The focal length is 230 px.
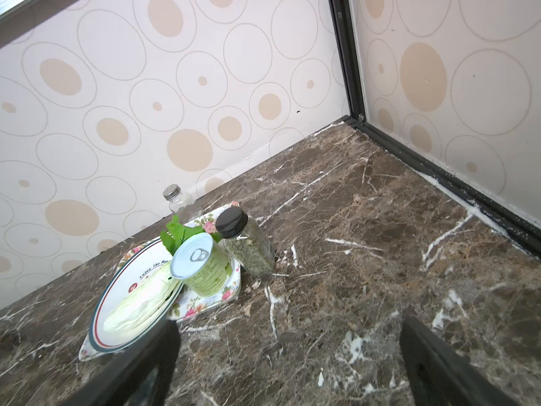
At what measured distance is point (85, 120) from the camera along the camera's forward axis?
0.503m

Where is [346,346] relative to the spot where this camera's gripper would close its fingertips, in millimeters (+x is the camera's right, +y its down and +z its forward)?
(75, 95, 146)

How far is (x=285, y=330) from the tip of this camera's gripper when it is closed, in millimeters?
211

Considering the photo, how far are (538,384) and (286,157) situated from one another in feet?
1.590

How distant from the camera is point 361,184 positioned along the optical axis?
38.3 centimetres

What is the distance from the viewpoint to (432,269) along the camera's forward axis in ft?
0.816

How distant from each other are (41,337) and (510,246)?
0.797 metres

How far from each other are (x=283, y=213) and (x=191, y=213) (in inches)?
8.47

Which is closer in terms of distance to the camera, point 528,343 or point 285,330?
point 528,343

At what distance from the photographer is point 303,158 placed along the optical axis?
1.684 ft

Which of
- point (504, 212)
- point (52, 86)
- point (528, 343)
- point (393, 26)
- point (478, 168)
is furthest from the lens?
point (52, 86)

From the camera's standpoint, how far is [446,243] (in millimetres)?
259

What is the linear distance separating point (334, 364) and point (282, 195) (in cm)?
28.7

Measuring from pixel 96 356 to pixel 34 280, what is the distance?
46.7 cm

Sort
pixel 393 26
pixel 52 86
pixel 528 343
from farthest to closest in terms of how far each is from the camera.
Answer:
pixel 52 86, pixel 393 26, pixel 528 343

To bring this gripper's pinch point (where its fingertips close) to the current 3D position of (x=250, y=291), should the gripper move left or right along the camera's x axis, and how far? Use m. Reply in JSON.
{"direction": "left", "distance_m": 0.037}

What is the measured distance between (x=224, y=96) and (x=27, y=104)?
362 millimetres

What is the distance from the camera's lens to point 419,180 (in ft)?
1.098

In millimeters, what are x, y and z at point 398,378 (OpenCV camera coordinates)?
(121, 154, 204)

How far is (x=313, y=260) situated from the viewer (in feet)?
1.077

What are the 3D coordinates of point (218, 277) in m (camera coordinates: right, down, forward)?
(-0.076, 0.106, 0.354)

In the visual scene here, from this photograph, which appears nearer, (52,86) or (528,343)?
(528,343)

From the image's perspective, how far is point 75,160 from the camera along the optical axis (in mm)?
541

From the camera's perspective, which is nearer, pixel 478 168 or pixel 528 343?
pixel 528 343

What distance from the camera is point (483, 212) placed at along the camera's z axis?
0.280 metres

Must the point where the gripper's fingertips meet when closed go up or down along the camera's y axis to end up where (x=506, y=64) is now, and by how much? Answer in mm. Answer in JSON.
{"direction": "up", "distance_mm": 193}

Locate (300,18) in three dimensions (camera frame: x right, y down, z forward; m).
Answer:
(0.065, -0.361, 0.470)
